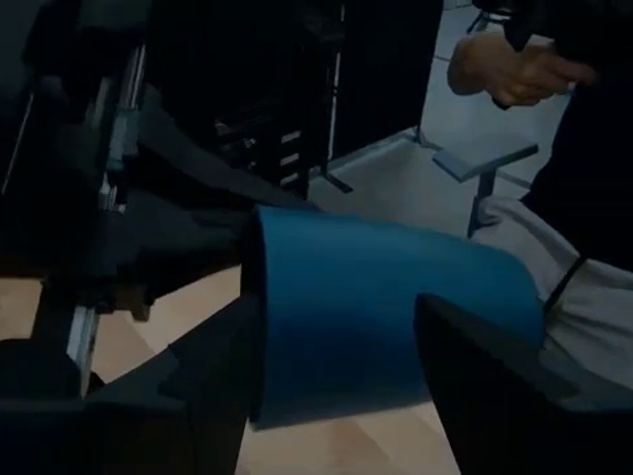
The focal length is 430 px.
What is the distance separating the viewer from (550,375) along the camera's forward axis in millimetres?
67

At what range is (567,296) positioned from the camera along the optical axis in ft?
2.433

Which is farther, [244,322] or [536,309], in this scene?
[536,309]

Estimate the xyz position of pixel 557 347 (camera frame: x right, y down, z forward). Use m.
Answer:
(0.404, 0.185, 0.731)

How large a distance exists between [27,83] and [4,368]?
0.071 meters

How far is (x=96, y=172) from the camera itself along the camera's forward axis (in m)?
0.139

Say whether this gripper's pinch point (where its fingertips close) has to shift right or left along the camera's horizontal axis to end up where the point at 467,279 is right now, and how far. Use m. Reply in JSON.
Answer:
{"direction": "right", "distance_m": 0.048}

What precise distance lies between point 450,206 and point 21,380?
2.038m

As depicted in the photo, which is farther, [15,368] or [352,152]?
[352,152]

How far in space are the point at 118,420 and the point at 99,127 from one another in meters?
0.135

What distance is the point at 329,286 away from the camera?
0.130 metres

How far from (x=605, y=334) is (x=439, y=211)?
131.2 centimetres

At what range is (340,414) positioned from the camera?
0.141 metres

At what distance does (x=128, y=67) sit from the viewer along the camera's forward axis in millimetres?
160

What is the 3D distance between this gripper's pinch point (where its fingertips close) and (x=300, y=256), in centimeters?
2.8

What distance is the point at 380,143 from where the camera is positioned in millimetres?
2351

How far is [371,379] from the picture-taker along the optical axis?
5.27 inches

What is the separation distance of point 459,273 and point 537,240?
754 millimetres

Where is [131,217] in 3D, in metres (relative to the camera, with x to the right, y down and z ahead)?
(-0.060, -0.007, 0.136)

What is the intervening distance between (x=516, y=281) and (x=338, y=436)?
8.82 inches

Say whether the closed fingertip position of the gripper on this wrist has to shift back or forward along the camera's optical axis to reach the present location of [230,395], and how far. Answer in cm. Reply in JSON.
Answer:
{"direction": "back", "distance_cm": 3.7}

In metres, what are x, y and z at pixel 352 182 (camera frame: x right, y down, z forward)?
(0.176, -0.270, 2.130)

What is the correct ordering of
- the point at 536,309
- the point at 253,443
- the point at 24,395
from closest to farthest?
the point at 24,395 → the point at 536,309 → the point at 253,443

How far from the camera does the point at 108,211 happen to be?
0.138 meters

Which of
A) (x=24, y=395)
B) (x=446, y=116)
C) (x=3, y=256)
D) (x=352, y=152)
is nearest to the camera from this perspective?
(x=24, y=395)

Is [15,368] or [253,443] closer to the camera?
[15,368]

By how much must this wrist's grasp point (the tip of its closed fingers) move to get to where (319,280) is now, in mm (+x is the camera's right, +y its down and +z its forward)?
(-4, -7, 20)
